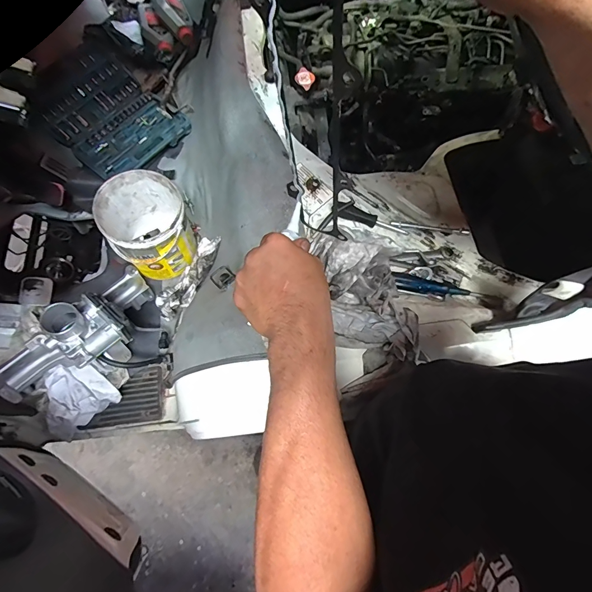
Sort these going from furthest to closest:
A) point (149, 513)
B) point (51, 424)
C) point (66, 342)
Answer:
1. point (149, 513)
2. point (51, 424)
3. point (66, 342)

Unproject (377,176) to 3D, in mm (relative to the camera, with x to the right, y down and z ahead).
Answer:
(161, -236, 705)

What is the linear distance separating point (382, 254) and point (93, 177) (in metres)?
0.776

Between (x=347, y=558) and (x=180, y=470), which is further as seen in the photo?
(x=180, y=470)

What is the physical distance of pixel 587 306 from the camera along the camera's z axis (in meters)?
0.498

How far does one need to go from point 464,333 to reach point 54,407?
31.56 inches

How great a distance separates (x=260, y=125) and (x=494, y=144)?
0.468 meters

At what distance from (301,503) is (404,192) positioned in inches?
23.57

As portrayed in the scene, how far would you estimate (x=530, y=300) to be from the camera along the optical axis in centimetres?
53.8

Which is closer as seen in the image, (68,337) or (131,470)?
(68,337)

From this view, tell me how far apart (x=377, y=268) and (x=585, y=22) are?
0.450 meters

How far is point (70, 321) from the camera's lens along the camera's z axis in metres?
0.668

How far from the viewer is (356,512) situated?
0.255 metres

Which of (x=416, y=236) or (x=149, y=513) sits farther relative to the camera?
(x=149, y=513)

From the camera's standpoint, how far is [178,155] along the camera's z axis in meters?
0.978

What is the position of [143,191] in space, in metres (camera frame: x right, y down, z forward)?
(-0.345, -0.236, 0.808)

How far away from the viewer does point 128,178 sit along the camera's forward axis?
2.491ft

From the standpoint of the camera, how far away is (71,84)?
971 mm

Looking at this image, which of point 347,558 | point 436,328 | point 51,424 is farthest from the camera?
point 51,424

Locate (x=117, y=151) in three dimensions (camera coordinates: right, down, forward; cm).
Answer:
(-47.6, -38.3, 95.1)

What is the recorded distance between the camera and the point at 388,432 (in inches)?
12.94

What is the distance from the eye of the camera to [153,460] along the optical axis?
51.64 inches
